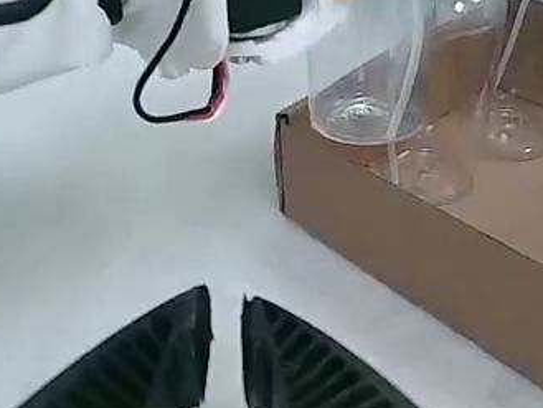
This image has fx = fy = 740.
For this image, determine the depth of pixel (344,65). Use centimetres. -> Maybe 24.1 cm.
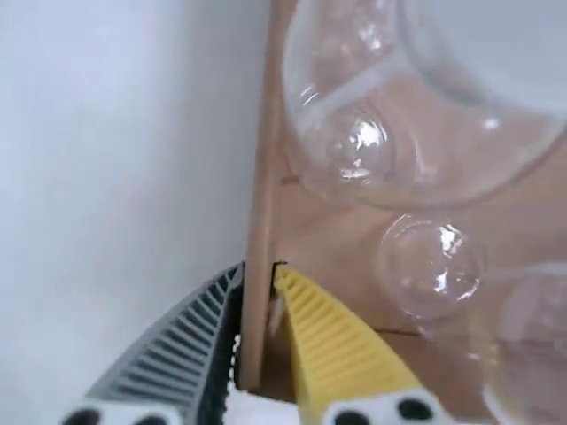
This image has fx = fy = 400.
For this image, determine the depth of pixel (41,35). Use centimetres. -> Maybe 14.4 cm.
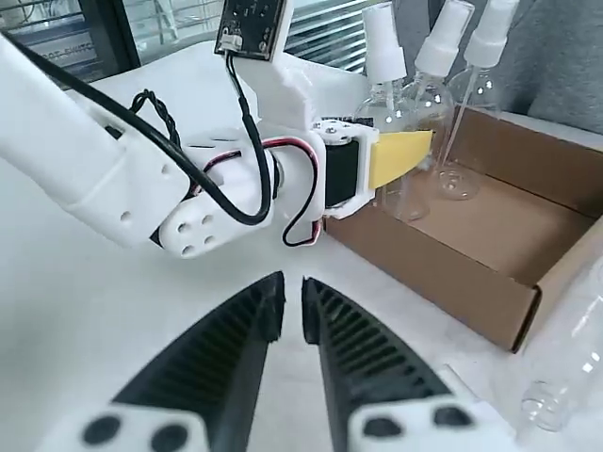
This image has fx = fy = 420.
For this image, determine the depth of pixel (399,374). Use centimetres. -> Maybe 9.1 cm.
